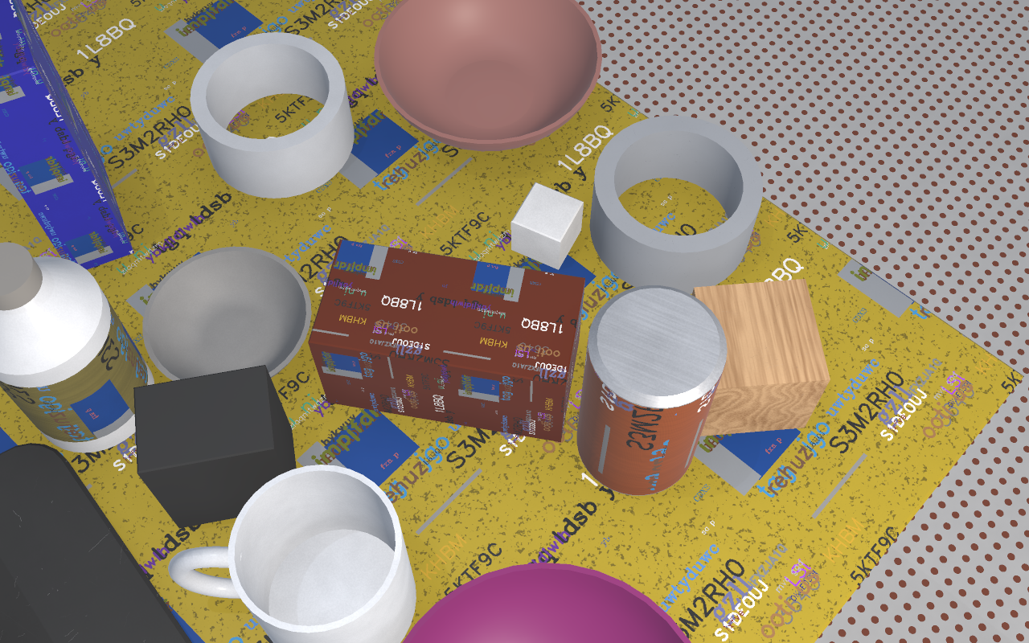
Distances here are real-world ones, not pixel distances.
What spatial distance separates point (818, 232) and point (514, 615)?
4.495 ft

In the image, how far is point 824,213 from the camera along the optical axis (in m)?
1.85

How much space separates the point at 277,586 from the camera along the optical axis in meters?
0.61

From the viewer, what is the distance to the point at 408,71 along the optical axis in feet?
2.51

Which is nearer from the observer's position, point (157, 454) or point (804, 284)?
point (157, 454)

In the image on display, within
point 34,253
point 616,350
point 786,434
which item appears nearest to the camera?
point 616,350

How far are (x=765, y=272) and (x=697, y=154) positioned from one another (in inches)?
3.29

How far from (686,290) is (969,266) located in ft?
4.16

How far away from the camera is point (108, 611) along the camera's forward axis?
0.60 meters

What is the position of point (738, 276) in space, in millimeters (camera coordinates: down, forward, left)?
(-28, 707, -137)

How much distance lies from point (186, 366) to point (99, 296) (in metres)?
0.09

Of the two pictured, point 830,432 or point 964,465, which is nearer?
point 830,432

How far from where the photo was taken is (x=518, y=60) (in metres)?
0.79

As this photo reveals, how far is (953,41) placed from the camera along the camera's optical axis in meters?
2.03

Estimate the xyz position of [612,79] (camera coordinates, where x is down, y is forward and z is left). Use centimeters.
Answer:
(-41.5, 199.0, -16.8)

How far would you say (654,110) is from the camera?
195.8 cm

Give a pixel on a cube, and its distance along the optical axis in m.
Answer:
(547, 225), 0.686 m

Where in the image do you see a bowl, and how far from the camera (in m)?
(227,314), 0.689 m

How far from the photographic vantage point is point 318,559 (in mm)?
617
